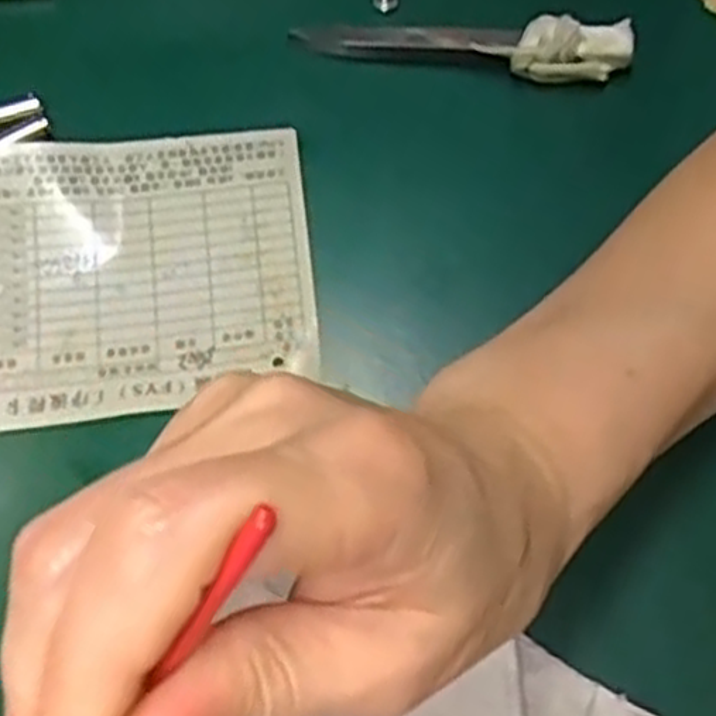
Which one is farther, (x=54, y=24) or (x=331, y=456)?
(x=54, y=24)

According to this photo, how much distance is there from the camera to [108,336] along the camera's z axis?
294 mm

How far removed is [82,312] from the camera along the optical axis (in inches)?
11.72

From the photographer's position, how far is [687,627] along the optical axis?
267mm

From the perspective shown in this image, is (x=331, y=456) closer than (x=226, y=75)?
Yes

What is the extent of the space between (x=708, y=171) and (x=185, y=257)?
0.492ft

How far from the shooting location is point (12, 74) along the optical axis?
35.8cm

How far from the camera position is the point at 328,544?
0.480 feet

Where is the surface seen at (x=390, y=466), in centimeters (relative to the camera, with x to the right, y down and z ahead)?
(0.5, 1.6, 15.3)

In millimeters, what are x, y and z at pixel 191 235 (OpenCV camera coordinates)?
(-50, -37, 305)

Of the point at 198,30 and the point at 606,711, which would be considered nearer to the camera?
the point at 606,711

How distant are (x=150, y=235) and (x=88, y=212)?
0.020 meters

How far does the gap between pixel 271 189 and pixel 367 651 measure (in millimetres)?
177

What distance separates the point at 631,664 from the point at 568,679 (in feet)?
0.059

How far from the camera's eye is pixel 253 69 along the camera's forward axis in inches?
15.96

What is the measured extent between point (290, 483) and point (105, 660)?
0.034m

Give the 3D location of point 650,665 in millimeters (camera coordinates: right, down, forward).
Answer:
(76, 80, 259)

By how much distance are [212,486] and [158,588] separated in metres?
0.015

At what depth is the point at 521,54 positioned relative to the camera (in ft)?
1.033

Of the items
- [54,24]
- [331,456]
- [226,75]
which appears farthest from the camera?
[226,75]

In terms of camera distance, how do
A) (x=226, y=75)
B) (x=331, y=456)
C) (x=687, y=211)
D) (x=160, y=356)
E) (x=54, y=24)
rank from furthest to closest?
1. (x=226, y=75)
2. (x=54, y=24)
3. (x=160, y=356)
4. (x=687, y=211)
5. (x=331, y=456)

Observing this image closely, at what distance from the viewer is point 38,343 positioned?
29.4 centimetres

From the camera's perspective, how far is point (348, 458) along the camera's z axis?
0.150 m
